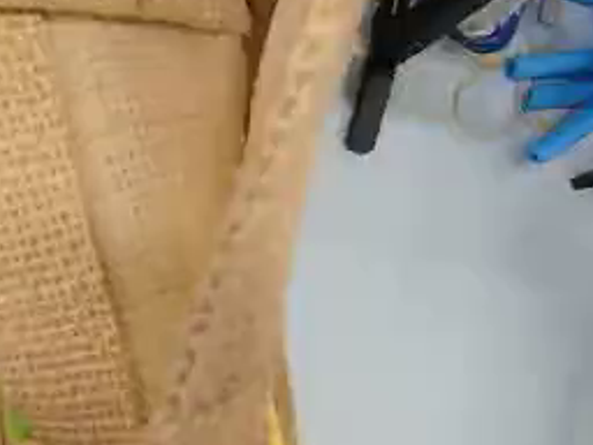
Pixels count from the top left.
**Question:** what is distance between point (587, 251) and point (374, 397)
a: 0.7 m b: 0.2 m c: 0.4 m d: 1.4 m
**Answer:** a

**Question:** what is distance between point (515, 68) and point (327, 344)
a: 0.8 m b: 1.6 m
**Answer:** a

**Question:** what is distance between point (362, 392) and point (457, 413)
No need to be exact.
**Answer:** 0.3 m

**Question:** Find the distance between point (587, 251) and the camera.
a: 1.7 m b: 1.2 m c: 0.6 m d: 0.8 m
**Answer:** a

**Question:** What's the distance from my viewpoint to point (374, 358)?
a: 0.6 m b: 1.4 m c: 0.9 m
**Answer:** b

**Question:** Relative to the camera, is point (515, 68) farther off than point (362, 392)?
a: No b: Yes
**Answer:** b

